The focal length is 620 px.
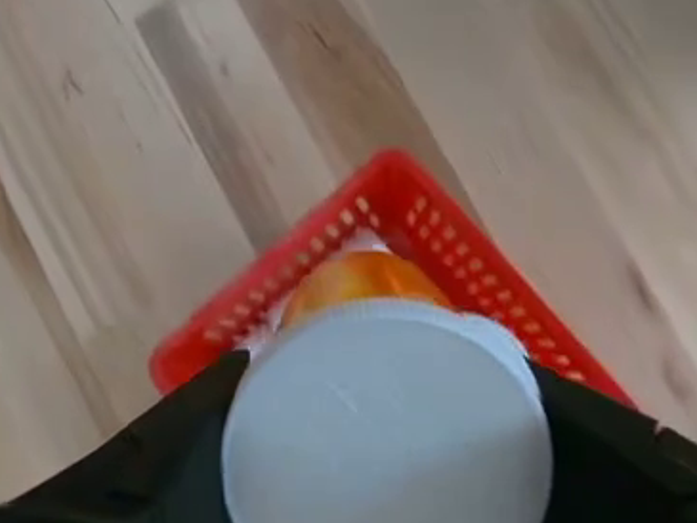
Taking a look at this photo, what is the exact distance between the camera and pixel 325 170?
26.1 cm

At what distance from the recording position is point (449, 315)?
7.9cm

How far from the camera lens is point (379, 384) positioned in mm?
78

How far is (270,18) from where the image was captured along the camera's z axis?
0.874 ft

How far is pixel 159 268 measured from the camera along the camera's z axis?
26.5 cm

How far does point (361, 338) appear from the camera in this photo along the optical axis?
0.255 feet

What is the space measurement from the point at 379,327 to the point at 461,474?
2.2cm

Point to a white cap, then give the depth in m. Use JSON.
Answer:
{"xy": [386, 455], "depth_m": 0.079}

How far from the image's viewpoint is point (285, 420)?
7.9cm

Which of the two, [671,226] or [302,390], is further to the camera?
[671,226]

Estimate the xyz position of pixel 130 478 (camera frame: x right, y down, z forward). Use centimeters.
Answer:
(-2.2, 2.2, 6.2)

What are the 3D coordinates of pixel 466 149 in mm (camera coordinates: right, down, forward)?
(48, -46, 257)

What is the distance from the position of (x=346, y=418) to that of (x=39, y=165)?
0.246 meters

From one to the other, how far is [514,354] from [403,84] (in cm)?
19.7

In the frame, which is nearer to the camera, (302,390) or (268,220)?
(302,390)

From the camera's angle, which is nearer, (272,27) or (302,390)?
(302,390)

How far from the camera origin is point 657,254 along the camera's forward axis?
0.249 m

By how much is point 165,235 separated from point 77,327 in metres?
0.056
